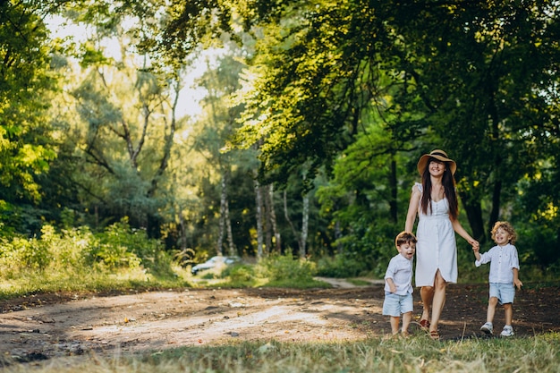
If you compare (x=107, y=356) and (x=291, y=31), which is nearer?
(x=107, y=356)

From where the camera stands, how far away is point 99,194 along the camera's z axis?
36375mm

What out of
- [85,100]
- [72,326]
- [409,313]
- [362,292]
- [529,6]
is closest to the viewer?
[409,313]

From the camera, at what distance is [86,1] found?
1316 centimetres

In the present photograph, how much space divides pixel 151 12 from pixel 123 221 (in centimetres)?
1170

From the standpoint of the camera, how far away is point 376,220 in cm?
2691

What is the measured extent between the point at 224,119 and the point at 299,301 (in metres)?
28.1

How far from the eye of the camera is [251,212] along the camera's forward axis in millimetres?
50250

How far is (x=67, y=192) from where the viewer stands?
31.8 m

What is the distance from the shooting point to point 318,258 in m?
32.2

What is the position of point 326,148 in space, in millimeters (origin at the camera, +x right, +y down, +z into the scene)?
(1139, -929, 15234)

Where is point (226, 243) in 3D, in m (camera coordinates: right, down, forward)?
(-4.62, 4.97, 53.50)

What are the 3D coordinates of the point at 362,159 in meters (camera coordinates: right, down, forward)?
(3.12, -1.01, 23.25)

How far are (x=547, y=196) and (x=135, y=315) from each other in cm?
1411

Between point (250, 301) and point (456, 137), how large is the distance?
671cm

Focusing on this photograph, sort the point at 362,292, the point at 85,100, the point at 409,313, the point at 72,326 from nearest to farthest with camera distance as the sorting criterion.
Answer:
the point at 409,313, the point at 72,326, the point at 362,292, the point at 85,100

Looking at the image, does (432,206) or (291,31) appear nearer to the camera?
(432,206)

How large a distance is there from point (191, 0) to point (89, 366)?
9059 millimetres

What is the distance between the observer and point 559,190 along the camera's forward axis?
18.4 m

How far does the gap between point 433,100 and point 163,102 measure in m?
27.9

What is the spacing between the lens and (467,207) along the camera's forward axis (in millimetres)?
21938

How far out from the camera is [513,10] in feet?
39.7

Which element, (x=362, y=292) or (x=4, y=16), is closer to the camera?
(x=4, y=16)
